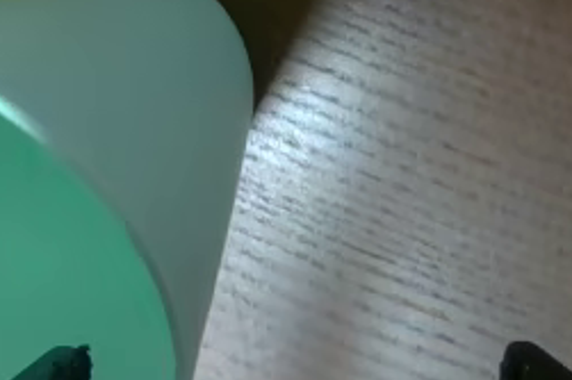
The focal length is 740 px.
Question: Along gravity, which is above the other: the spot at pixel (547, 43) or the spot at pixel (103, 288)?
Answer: It's the spot at pixel (103, 288).

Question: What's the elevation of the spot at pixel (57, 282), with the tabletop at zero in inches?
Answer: It's 1.6 in up.

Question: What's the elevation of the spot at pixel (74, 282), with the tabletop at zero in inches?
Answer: It's 1.6 in up.

